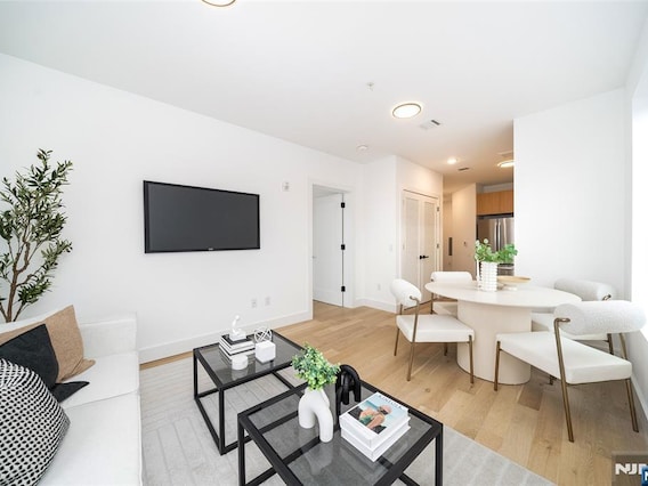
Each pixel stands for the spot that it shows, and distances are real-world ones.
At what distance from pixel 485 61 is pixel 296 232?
270 cm

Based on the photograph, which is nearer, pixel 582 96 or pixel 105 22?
pixel 105 22

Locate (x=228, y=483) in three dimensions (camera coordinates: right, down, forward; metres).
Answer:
(-0.48, 1.20, 1.26)

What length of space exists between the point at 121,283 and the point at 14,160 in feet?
3.97

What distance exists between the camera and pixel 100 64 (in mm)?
2011

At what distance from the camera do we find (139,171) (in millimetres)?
2443

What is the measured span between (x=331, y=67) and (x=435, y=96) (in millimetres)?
1122

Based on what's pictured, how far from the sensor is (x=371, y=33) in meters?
1.74

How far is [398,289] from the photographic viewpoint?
2.45m

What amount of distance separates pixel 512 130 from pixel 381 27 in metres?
2.59

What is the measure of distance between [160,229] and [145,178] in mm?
522

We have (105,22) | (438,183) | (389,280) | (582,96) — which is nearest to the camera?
(105,22)

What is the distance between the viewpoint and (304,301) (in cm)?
382

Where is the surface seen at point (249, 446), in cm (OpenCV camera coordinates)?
(-44, 119, 148)

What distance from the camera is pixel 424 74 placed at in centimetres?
217

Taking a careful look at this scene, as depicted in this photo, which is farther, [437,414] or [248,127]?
[248,127]

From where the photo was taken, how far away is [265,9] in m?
1.55

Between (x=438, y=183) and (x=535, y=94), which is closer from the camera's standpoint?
(x=535, y=94)

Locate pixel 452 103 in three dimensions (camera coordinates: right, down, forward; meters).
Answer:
(1.32, -1.44, 2.65)

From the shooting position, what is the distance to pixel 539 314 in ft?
8.47

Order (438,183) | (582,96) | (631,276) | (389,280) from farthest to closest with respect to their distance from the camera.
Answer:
(438,183)
(389,280)
(582,96)
(631,276)

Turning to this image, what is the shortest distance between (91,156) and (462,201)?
7083 millimetres

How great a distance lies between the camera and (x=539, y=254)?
294 cm
